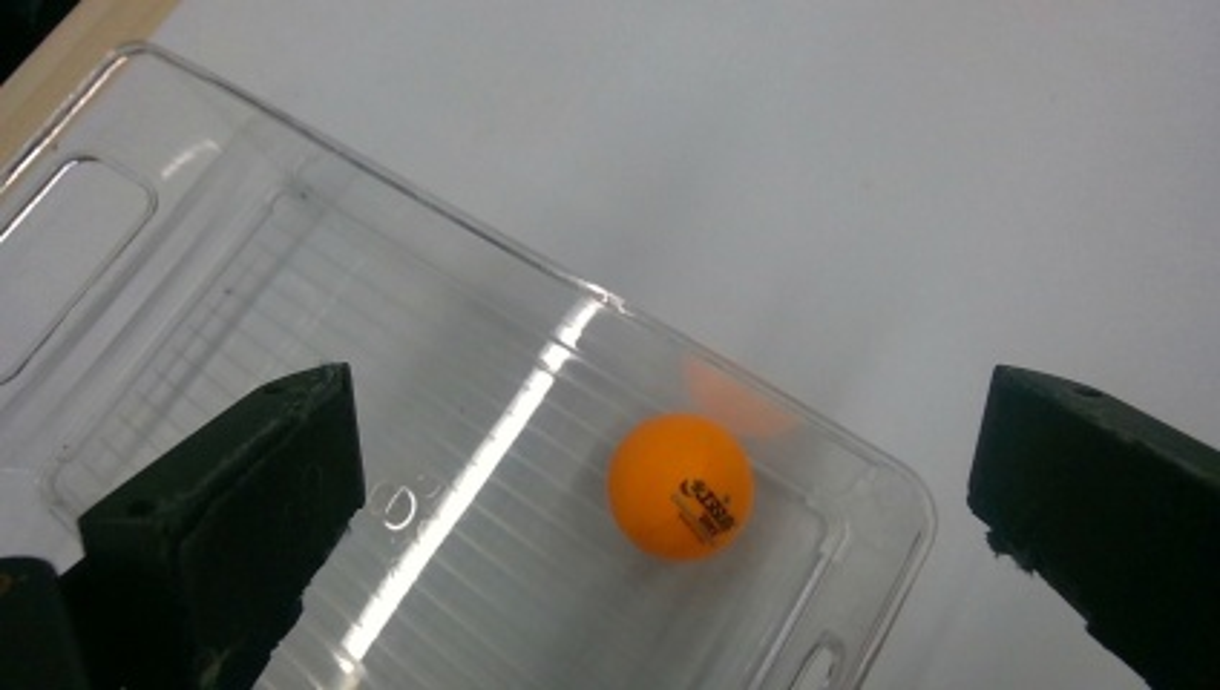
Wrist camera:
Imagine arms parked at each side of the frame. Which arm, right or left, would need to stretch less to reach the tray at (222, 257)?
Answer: left
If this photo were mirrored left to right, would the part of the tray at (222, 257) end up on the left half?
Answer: no
